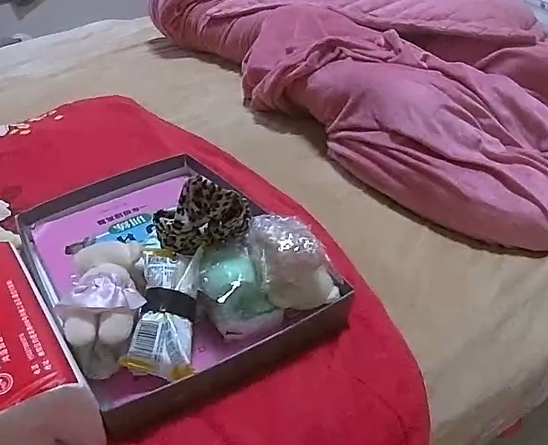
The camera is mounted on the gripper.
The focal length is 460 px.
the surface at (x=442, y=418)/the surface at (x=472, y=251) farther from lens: The surface at (x=472, y=251).
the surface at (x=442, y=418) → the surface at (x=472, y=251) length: 8.9in.
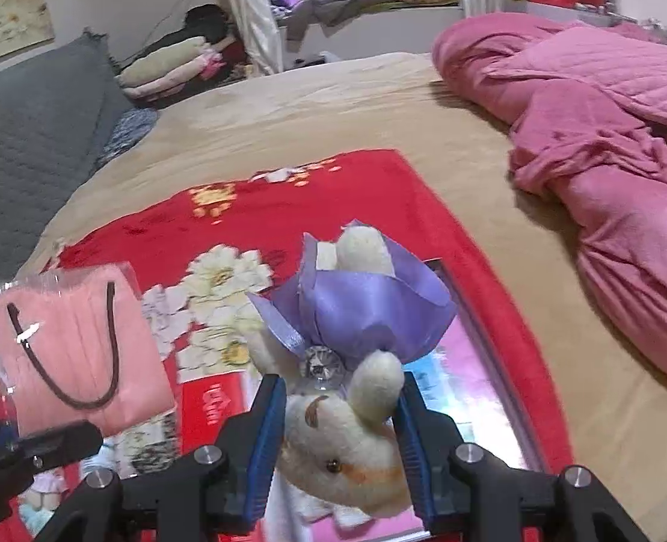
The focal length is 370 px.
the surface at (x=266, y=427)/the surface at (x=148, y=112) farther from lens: The surface at (x=148, y=112).
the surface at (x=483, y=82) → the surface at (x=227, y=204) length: 26.8in.
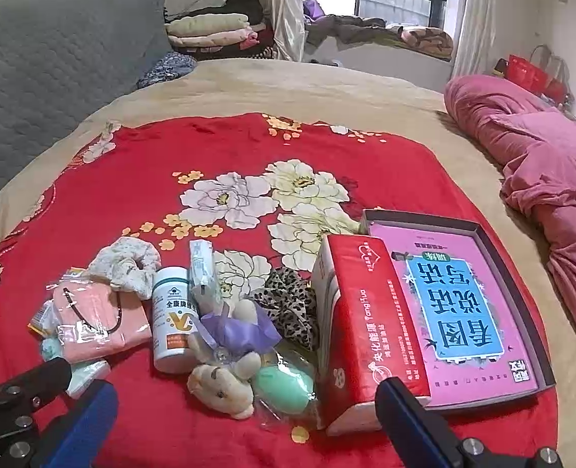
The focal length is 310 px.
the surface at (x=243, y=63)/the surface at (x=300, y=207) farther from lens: The surface at (x=243, y=63).
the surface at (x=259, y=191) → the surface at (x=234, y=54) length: 63.5in.
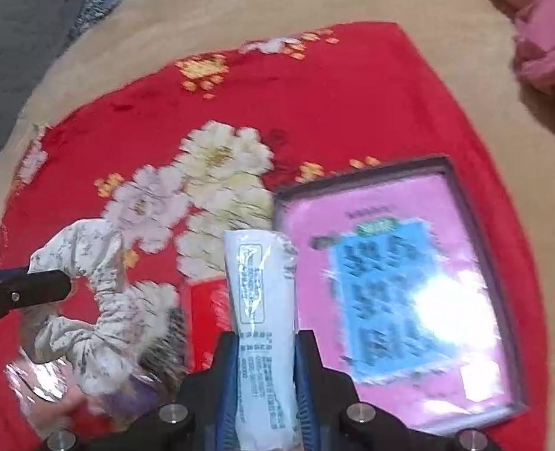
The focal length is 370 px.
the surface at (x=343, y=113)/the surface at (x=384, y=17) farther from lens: The surface at (x=384, y=17).
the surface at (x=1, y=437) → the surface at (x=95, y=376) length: 17.2in.
